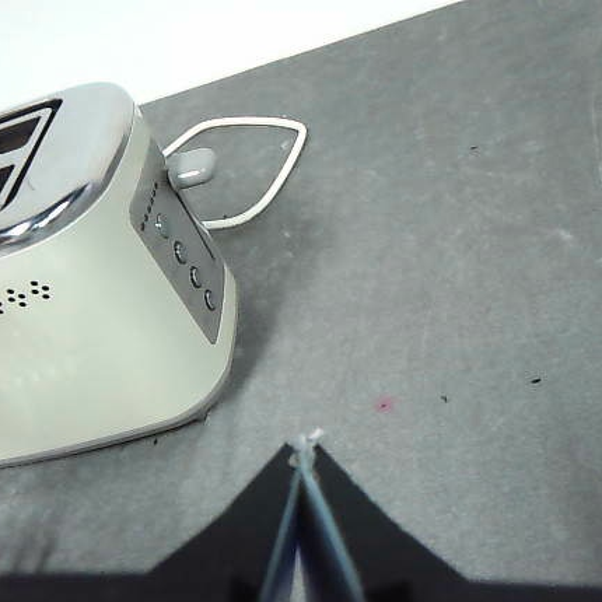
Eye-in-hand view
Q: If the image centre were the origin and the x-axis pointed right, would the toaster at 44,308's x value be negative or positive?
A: negative
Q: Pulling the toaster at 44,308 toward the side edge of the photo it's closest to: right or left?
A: left
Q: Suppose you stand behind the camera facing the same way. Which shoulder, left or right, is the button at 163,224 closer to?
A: left
